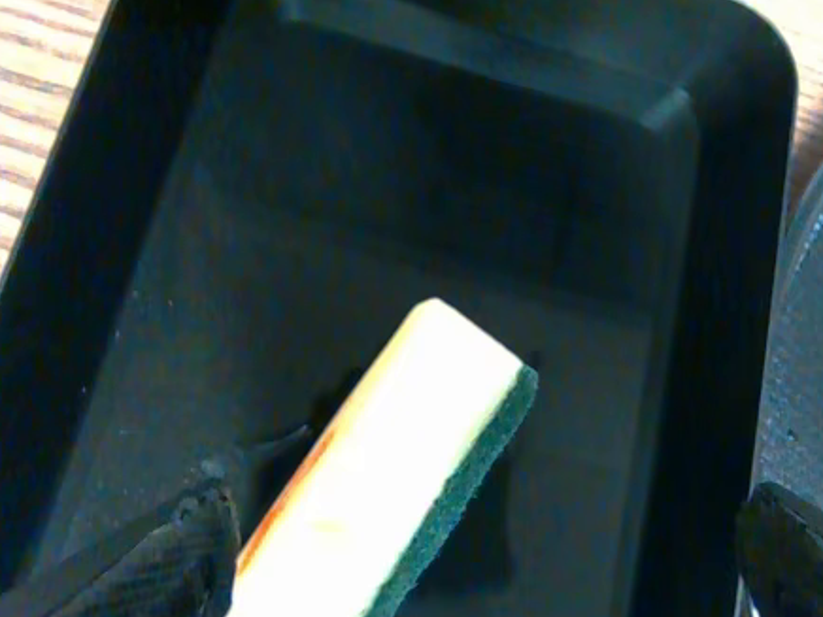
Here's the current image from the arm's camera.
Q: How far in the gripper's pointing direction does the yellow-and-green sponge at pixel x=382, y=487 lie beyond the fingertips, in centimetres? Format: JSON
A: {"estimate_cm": 3.0}
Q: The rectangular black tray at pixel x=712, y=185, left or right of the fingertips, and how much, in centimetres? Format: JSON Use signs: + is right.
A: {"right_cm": 7.8}
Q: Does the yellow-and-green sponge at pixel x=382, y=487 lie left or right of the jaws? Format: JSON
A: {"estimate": "left"}
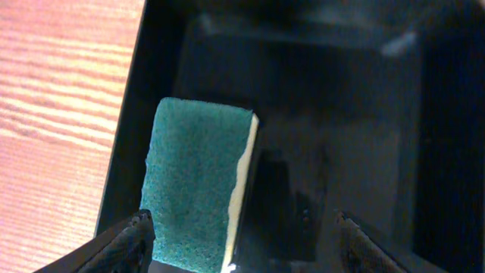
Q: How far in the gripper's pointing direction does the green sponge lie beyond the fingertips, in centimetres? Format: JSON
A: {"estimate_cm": 2.9}
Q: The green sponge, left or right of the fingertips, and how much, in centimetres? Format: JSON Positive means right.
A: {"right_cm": -2.2}
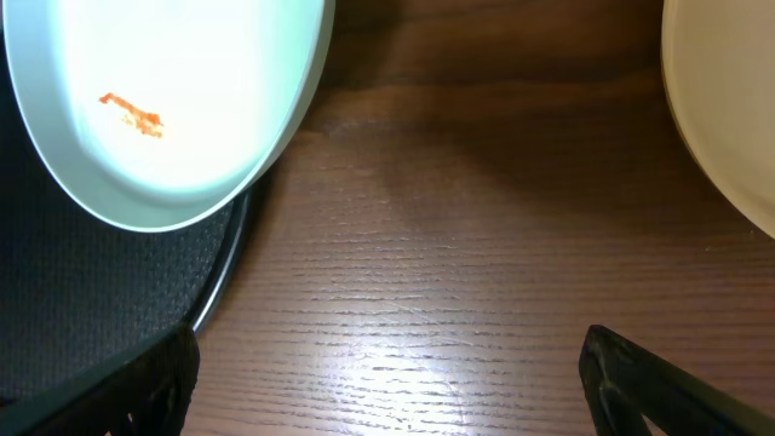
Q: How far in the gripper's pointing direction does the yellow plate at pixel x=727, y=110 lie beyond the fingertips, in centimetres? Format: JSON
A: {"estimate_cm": 7.9}
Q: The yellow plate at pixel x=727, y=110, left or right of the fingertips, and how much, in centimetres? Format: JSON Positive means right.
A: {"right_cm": 12.9}
